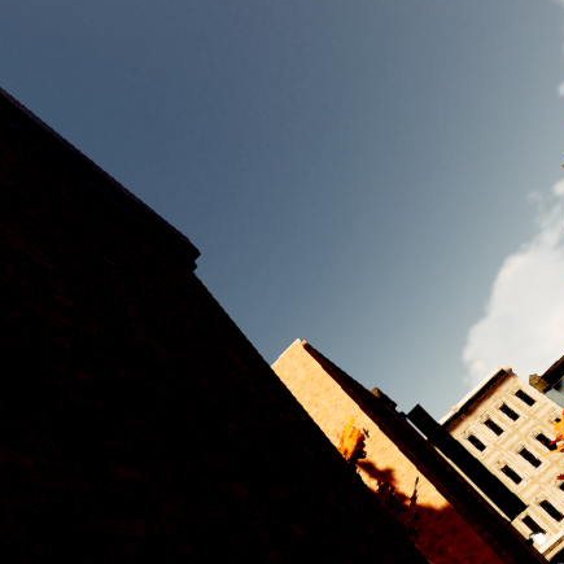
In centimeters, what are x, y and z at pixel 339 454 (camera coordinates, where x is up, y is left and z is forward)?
(-176, -56, 412)

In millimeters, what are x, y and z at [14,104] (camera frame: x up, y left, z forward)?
(2019, 3091, 4715)

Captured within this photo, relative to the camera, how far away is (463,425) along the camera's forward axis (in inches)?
1324

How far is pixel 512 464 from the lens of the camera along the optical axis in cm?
3104

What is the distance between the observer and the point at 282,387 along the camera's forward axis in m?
4.67

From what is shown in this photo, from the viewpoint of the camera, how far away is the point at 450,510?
944 centimetres

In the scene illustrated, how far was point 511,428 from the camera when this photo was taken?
3204 centimetres

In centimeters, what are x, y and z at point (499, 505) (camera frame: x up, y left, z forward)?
(-821, -786, 1519)

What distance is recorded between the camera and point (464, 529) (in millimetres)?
9150

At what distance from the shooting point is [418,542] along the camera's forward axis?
9.41 meters

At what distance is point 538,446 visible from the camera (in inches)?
1217

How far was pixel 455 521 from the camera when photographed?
9.29 meters
